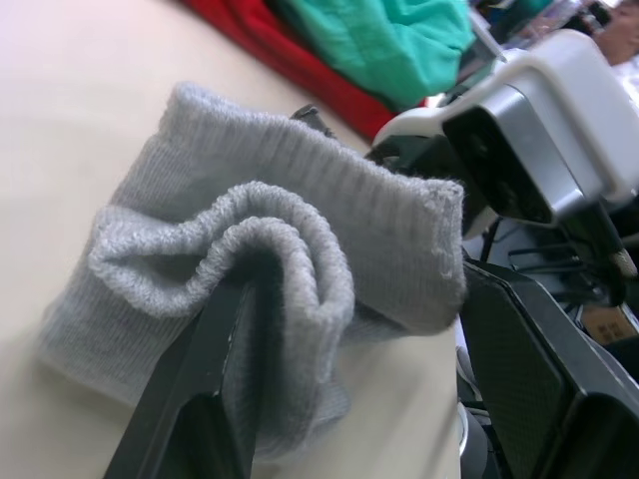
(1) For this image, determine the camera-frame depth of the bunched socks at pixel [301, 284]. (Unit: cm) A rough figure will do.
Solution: 7
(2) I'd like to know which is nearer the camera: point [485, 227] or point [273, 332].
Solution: point [273, 332]
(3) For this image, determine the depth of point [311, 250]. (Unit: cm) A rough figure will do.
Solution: 7
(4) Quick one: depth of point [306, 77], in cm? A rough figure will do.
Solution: 27
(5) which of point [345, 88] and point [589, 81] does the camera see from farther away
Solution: point [345, 88]
